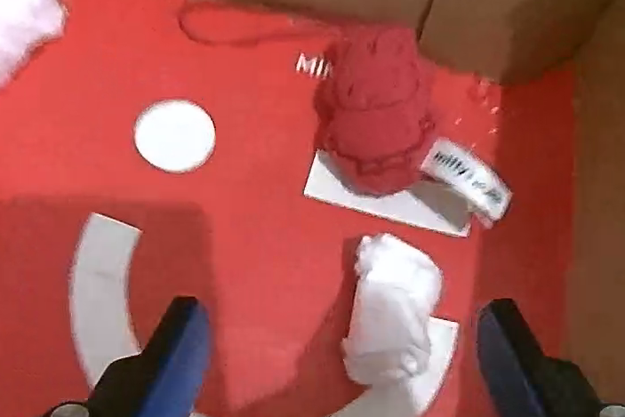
The white cloth at x=400, y=285 width? 24mm
how big is the white cloth at x=400, y=285 lengthwise 47mm
